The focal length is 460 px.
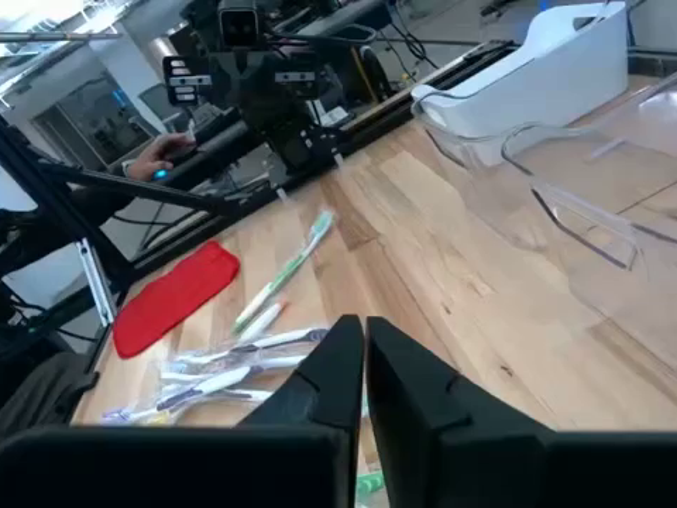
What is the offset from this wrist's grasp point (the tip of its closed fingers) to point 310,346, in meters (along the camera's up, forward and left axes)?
(-0.060, 0.282, 0.030)

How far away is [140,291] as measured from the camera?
763mm

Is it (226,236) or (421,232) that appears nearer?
(421,232)

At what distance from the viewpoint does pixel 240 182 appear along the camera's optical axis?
87.9cm

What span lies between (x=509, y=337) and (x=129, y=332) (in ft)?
1.73

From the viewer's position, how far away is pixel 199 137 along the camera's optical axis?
124.6 cm

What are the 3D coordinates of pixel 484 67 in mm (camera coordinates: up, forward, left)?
(301, 747, -234)

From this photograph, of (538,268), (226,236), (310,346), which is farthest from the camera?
(226,236)

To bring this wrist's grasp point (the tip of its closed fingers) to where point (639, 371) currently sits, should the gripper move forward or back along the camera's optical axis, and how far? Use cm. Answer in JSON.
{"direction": "forward", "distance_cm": 14.1}

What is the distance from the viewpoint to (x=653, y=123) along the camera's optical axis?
1.366 feet

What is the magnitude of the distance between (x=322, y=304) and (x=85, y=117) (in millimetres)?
4491

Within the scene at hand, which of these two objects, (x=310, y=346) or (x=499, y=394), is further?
(x=310, y=346)

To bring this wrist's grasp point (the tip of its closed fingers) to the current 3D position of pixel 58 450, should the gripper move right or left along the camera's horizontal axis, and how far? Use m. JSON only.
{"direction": "left", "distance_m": 0.028}

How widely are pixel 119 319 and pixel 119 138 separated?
4097 mm

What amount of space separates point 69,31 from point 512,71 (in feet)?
15.24

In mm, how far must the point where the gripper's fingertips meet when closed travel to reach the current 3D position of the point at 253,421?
52

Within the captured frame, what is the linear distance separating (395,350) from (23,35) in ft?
16.41

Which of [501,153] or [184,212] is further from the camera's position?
[184,212]

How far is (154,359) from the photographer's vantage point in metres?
0.53

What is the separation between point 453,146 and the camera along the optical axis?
50.8cm

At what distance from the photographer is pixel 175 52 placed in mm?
530

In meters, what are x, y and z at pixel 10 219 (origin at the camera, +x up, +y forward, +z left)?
(0.056, 0.721, 0.534)

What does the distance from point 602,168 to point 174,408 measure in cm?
43.0

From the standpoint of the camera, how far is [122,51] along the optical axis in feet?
13.35

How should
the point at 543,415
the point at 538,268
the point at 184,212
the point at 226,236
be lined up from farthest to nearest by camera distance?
the point at 184,212
the point at 226,236
the point at 538,268
the point at 543,415

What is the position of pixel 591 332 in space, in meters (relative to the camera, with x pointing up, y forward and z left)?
(-0.047, 0.282, -0.152)

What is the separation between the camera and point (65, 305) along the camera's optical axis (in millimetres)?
793
